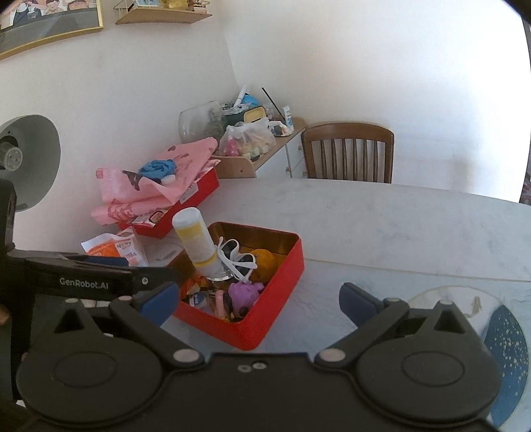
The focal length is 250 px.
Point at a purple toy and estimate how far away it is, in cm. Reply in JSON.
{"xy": [242, 294], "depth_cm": 31.7}
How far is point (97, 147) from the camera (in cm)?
60.2
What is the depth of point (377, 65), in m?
0.85
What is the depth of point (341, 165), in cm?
117.4
